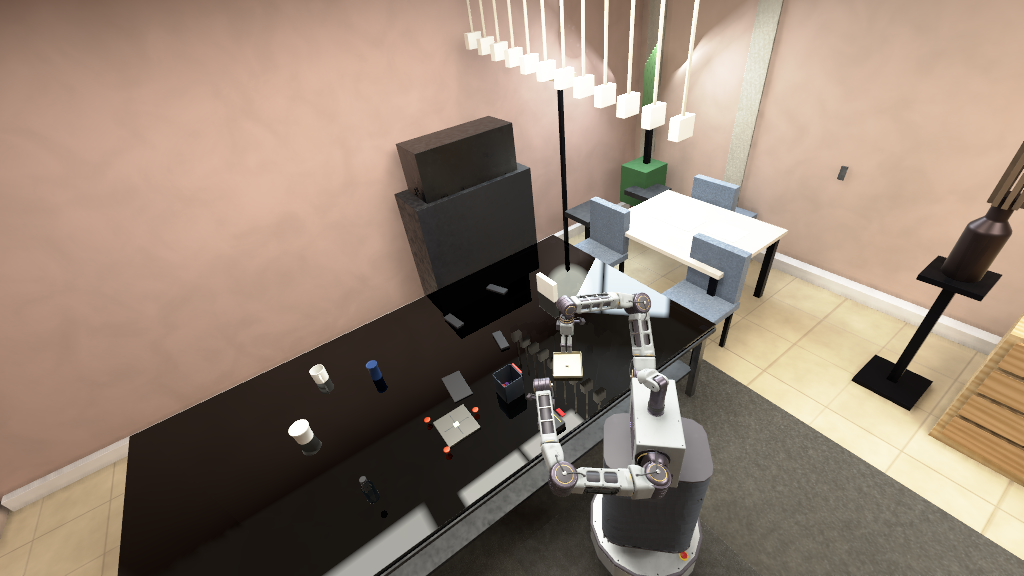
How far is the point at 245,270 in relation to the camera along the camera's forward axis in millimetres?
3340

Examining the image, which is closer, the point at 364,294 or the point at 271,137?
the point at 271,137

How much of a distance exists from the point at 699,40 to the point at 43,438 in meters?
6.381

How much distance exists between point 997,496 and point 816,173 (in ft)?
8.492

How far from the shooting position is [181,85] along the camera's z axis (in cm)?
264.8

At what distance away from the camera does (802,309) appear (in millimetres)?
3831

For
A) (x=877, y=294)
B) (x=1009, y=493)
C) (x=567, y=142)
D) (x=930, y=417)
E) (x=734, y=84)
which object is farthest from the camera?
(x=567, y=142)

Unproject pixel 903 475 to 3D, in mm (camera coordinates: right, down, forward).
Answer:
(2416, 1157, 2597)

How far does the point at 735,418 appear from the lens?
301.8 cm

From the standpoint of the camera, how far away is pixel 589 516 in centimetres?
259.4

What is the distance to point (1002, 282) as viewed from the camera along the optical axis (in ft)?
10.035

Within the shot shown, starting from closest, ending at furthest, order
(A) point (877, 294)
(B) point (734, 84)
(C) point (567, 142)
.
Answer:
(A) point (877, 294) < (B) point (734, 84) < (C) point (567, 142)

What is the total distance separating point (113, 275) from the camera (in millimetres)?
2874

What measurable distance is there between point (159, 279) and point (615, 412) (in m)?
3.370

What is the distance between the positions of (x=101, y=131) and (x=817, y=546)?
4802 mm

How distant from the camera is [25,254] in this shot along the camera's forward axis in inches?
101.64

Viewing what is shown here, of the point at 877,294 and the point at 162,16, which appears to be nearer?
the point at 162,16

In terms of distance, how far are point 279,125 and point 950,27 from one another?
15.030ft

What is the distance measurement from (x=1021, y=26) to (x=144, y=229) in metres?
5.675

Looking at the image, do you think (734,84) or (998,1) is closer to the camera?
(998,1)

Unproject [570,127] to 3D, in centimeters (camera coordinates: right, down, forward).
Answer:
(63.7, -174.8, 458.4)

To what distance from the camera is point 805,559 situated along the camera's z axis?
229.5 centimetres

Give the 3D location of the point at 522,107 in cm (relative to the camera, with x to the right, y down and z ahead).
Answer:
(10.3, -177.1, 412.9)
